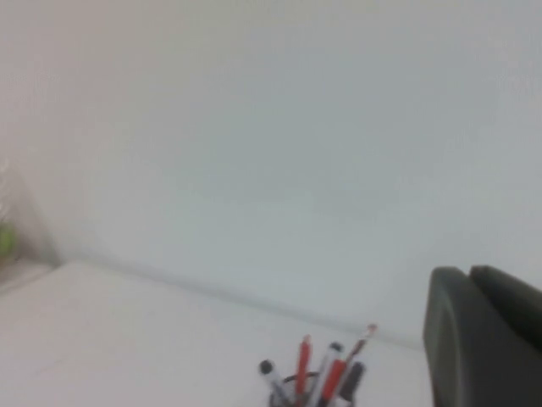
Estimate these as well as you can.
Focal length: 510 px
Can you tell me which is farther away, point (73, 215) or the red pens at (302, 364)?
Point (73, 215), it's more distant.

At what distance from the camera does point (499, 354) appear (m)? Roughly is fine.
0.08 m or so.

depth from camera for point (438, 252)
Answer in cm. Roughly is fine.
Its depth is about 63 cm.

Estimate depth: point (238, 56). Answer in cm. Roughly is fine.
Close to 65 cm.

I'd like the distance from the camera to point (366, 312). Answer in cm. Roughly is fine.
It's about 72 cm away.

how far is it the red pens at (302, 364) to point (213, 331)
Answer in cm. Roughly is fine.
approx 25 cm

